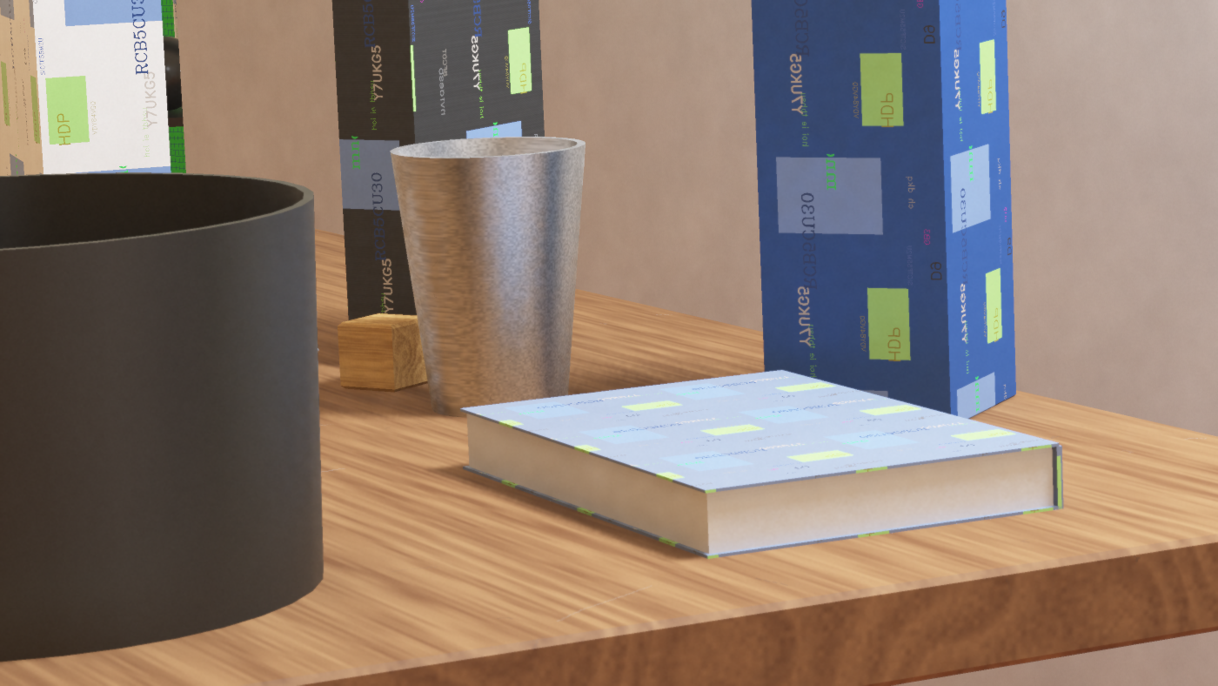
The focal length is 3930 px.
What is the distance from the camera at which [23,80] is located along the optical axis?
1.930 m

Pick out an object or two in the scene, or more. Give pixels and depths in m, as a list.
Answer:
- cup [492, 264]: 1.440 m
- book [761, 461]: 1.228 m

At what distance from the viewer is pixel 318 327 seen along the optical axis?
1701mm

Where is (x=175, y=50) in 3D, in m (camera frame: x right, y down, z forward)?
(-0.385, -0.259, 3.490)

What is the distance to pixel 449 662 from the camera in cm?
107.8

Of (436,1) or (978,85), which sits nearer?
(978,85)

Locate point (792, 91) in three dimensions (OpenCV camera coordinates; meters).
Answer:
(0.065, -0.089, 1.398)

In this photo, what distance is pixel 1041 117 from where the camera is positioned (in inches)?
76.53

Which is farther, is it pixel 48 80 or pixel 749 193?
pixel 749 193

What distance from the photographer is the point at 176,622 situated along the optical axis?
111.0 cm

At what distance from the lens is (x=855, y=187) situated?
4.571ft

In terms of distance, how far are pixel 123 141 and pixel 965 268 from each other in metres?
0.620

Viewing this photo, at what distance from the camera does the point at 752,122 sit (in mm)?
2205

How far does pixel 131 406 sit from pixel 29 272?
0.049 meters

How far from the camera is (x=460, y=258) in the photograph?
1.441 m

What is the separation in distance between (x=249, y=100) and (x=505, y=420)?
158.1cm

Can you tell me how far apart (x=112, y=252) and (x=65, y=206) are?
0.186m

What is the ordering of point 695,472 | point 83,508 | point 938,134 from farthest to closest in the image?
point 938,134, point 695,472, point 83,508
